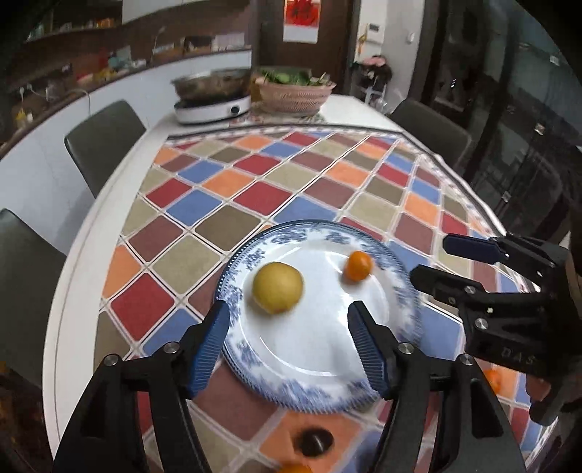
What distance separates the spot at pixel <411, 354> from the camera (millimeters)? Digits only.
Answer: 70
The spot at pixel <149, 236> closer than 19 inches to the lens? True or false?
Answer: true
